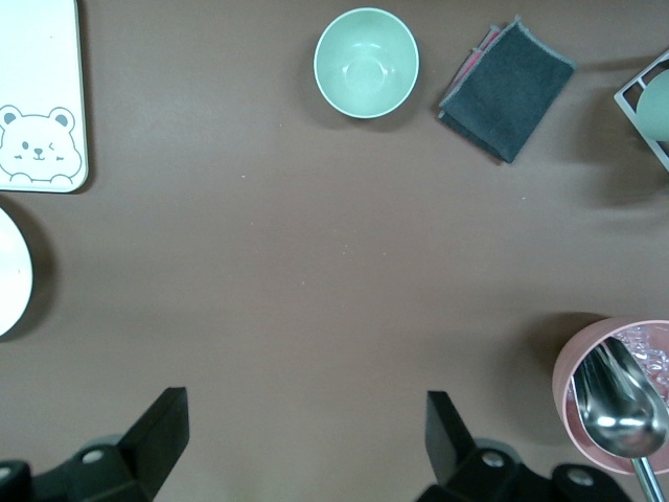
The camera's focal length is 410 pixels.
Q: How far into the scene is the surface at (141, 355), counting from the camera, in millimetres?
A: about 592 millimetres
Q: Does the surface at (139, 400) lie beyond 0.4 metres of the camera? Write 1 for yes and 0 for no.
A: 1
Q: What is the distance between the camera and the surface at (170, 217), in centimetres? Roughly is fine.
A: about 56 centimetres
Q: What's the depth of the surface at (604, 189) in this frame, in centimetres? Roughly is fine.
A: about 53 centimetres
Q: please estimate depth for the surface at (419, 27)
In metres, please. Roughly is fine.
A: about 0.51 metres
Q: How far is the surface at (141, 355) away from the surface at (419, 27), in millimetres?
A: about 592 millimetres
